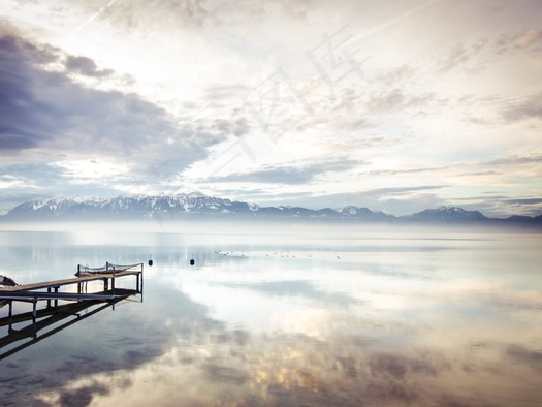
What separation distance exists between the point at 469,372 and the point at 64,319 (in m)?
25.2

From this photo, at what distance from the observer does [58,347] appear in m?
21.1

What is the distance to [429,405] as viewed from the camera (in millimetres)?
15264

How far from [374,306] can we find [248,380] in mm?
21468

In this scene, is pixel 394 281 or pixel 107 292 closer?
pixel 107 292

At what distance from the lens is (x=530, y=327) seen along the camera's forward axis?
28542 mm

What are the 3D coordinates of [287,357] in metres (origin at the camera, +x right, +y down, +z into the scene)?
(0.79, 7.70, 20.33)

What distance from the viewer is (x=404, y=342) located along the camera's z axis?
2394 centimetres

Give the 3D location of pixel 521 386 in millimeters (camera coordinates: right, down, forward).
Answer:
(10237, 7528, 17320)

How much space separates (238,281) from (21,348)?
111ft

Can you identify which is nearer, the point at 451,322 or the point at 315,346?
the point at 315,346

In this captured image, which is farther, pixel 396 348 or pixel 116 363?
pixel 396 348

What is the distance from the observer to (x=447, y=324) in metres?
29.0

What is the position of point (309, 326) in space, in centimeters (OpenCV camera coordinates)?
(252, 832, 2754)

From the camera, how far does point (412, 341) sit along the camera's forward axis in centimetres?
2425

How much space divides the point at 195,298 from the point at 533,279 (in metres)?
47.3

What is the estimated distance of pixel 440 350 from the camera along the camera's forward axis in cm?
2254

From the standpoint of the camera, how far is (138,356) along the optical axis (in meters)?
20.0

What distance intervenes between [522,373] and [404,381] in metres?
5.91

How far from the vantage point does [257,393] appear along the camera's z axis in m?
15.8

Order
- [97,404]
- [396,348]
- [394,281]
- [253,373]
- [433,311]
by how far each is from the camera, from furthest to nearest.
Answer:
1. [394,281]
2. [433,311]
3. [396,348]
4. [253,373]
5. [97,404]

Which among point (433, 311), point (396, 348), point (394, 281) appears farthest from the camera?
point (394, 281)

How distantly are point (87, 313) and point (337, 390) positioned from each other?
21577 mm
